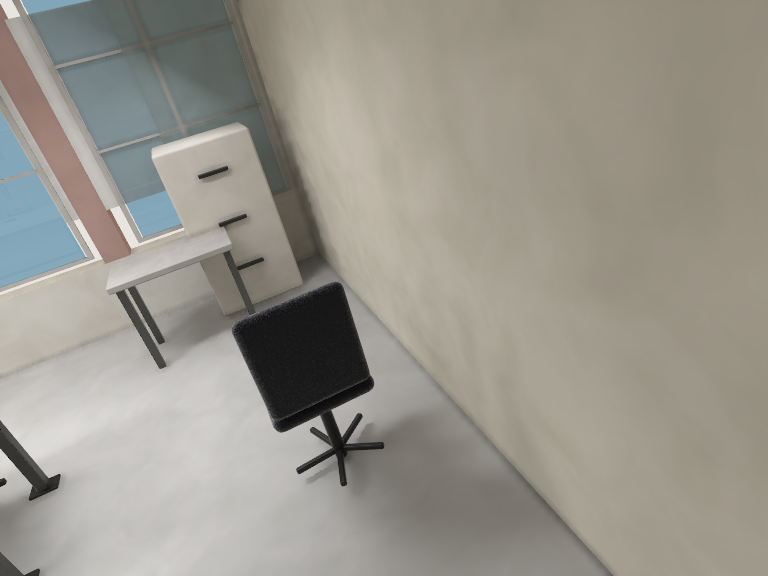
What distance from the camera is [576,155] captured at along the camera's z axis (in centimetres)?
109.9

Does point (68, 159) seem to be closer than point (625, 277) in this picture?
No

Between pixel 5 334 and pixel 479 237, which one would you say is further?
pixel 5 334

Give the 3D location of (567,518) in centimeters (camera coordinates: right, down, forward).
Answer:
(70.5, 88.5, 190.1)

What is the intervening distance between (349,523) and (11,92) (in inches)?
141.17

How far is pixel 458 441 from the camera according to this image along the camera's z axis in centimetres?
240.0

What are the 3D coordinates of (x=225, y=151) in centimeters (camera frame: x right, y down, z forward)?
(-114.6, -98.7, 357.9)

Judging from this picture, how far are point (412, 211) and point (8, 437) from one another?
2.402 metres

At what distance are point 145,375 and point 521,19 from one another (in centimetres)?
342.4

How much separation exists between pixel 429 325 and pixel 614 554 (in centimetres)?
123.8

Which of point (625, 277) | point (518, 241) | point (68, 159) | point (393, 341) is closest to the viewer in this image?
point (625, 277)

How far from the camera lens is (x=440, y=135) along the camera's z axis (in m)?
1.635

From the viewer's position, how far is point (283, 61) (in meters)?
3.143

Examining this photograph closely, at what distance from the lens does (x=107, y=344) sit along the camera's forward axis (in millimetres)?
4121

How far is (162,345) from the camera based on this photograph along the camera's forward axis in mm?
3892

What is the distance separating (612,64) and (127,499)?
112.02 inches

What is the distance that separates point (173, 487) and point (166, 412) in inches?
26.75

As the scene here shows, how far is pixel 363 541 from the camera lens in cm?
206.2

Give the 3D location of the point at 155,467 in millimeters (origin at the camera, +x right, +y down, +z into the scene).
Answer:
(-1259, 989, 2727)

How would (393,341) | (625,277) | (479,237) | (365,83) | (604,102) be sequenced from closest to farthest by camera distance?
(604,102) → (625,277) → (479,237) → (365,83) → (393,341)

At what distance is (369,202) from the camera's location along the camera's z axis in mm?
2642

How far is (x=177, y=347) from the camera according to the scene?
3810 millimetres
